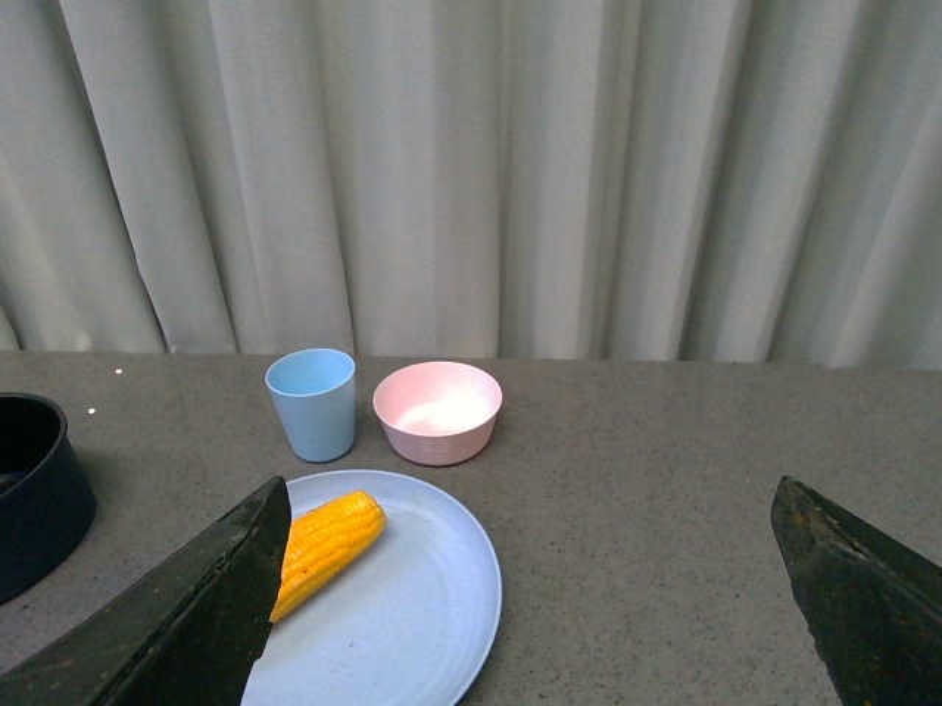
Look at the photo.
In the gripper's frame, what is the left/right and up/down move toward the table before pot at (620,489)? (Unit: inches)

The gripper should go 4.6 in right and 10.9 in down.

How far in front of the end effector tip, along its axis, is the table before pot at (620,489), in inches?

Close to 11.9 in.

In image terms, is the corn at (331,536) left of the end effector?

yes

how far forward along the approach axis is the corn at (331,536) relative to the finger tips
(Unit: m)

Roughly 0.210 m ahead of the tips.

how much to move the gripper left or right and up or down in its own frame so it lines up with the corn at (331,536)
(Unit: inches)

The sideways and vertical offset from the gripper's axis to the corn at (331,536) is 4.1 in left and 9.2 in down.

